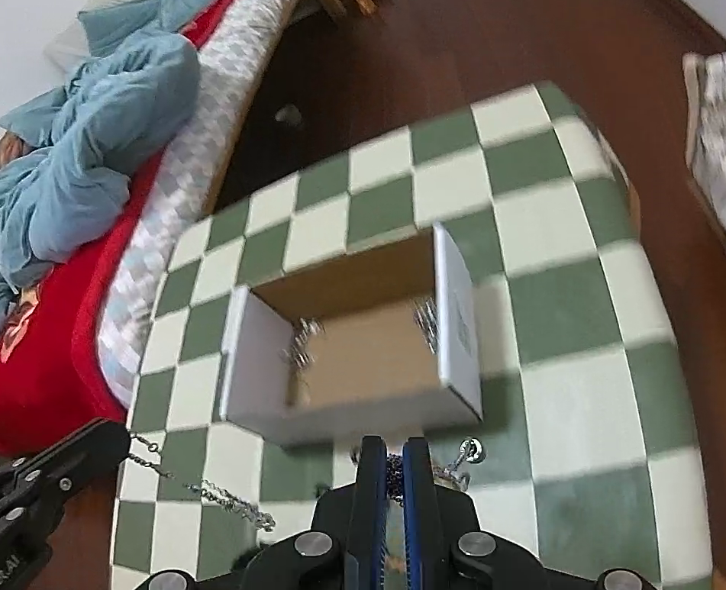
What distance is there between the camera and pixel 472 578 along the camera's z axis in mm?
66

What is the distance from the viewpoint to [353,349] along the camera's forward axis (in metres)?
0.395

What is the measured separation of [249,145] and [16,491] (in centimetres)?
175.4

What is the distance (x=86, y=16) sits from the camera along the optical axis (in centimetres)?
186.8

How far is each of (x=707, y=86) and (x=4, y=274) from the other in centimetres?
145.3

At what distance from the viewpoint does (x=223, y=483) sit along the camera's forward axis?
394 millimetres

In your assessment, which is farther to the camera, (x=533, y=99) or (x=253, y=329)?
(x=533, y=99)

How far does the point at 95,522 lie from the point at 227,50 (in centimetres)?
139.0

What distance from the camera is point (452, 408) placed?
0.951 ft

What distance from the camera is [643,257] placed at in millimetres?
309

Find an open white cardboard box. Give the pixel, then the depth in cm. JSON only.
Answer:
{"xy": [458, 316], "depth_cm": 30.3}

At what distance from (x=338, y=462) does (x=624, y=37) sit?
138.7 centimetres

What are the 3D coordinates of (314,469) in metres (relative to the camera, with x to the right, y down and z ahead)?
(-0.039, 0.137, 0.355)

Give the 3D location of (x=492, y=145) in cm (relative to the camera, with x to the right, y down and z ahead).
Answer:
(12.5, -15.0, 43.9)

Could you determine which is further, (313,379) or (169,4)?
(169,4)

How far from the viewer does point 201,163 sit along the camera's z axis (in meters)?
0.832

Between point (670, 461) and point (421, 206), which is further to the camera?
point (421, 206)

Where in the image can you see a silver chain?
(214, 491)

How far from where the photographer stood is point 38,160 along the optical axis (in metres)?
1.127
